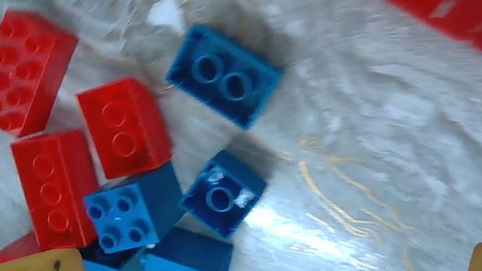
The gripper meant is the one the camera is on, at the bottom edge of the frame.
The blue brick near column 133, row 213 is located 12.3 centimetres from the end effector's fingertips.
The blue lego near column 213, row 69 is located 11.9 centimetres from the end effector's fingertips.
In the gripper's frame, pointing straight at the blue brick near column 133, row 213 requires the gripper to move down.
